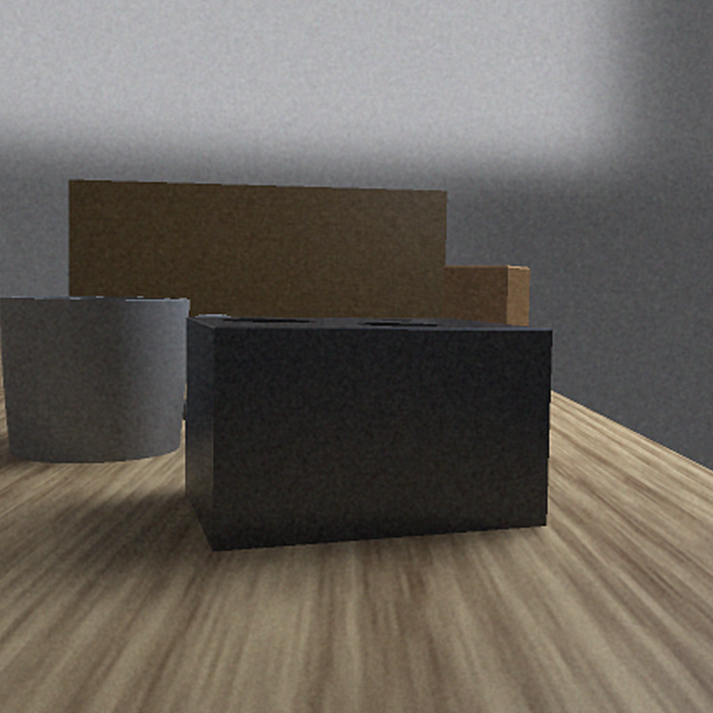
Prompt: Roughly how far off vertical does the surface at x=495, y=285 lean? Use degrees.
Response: ~0°.

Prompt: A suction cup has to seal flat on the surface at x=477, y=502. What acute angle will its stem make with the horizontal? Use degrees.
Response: ~0°.

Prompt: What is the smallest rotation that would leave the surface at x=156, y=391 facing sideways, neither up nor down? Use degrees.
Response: ~4°.

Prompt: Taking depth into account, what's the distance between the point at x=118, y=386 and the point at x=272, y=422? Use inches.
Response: ~5.8 inches.

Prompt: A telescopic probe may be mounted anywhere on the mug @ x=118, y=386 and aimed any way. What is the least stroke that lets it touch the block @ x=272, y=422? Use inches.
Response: ~2.4 inches.

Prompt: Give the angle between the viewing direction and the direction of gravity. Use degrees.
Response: ~86°.

